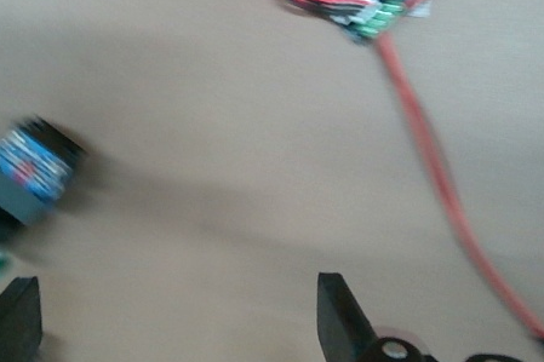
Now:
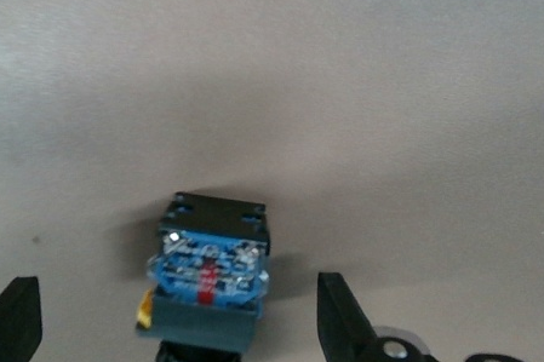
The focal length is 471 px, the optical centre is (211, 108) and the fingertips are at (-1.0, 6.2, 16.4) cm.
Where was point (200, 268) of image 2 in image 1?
[24, 161]
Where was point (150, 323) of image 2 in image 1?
out of view
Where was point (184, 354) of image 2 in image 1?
out of view
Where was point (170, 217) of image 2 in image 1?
[22, 124]
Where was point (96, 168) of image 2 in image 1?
out of view
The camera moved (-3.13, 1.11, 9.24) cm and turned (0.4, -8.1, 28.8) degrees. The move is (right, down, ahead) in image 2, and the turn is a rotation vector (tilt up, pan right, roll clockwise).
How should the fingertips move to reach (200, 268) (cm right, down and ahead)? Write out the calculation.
In image 1: (24, 161)
Lens distortion: small
With the camera's turn undone = (24, 161) rotated by (-0.4, 8.1, -28.8) degrees = (141, 227)
Disparity in x = 141 - 200 = -59 px
Pixels from centre = 141 - 211 = -70 px
Depth = (focal length · move right - pixels from centre · move ahead) / disparity = (471 · (-3.13) - (-70) · 9.24) / (-59) = (-1474.23 - (-646.8)) / (-59) = -827.43 / (-59) = 14.0 cm
Right of the camera = (x - centre x) · depth / focal length = (200 - 211) · 14.0 / 471 = -0.3 cm
Down from the camera = (y - centre y) · depth / focal length = (268 - 108) · 14.0 / 471 = 4.8 cm
From the fingertips = (right, down, depth) - fingertips = (-0.3, 4.8, 14.0) - (-1.0, 6.2, 16.4) = (0.7, -1.4, -2.4) cm
Between the fingers? maybe
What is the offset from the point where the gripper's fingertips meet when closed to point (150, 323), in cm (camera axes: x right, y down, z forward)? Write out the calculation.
In image 1: out of view, so can't triangulate
Estimated depth ≈ 14.5 cm
Right of the camera = (x - centre x) · depth / focal length = (150 - 211) · 14.5 / 471 = -1.9 cm
Down from the camera = (y - centre y) · depth / focal length = (323 - 108) · 14.5 / 471 = 6.6 cm
From the fingertips = (right, down, depth) - fingertips = (-1.9, 6.6, 14.5) - (-1.0, 6.2, 16.4) = (-0.9, 0.4, -1.9) cm
Between the fingers? yes
